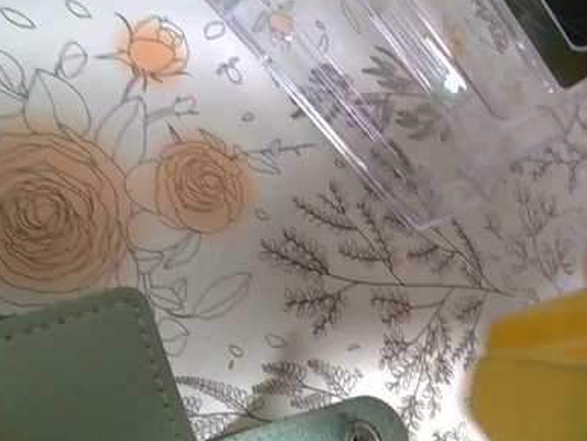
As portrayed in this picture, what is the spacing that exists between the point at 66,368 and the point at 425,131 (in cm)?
16.4

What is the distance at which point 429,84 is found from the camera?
0.24 metres

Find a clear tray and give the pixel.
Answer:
[443, 84]

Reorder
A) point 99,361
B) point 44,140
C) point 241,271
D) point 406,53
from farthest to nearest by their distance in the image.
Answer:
1. point 406,53
2. point 241,271
3. point 44,140
4. point 99,361

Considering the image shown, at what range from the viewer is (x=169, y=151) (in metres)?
0.16

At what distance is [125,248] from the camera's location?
149 mm

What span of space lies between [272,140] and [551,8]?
0.322 feet

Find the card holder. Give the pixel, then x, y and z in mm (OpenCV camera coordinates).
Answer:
[0,403], at (-49, 31, 99)

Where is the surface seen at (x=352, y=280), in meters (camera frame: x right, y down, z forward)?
(0.019, 0.020, 0.190)

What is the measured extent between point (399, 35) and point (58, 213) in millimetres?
150

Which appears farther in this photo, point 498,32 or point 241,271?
point 498,32

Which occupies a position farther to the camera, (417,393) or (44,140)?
(417,393)

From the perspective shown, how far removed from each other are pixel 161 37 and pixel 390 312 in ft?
0.36

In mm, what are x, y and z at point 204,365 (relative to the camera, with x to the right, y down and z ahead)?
(-23, 38, 154)

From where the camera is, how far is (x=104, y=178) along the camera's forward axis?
5.92 inches

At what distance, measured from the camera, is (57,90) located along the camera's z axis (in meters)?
0.15

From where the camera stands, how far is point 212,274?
0.16m

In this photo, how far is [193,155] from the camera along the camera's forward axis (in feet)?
0.55

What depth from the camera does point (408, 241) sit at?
0.21m
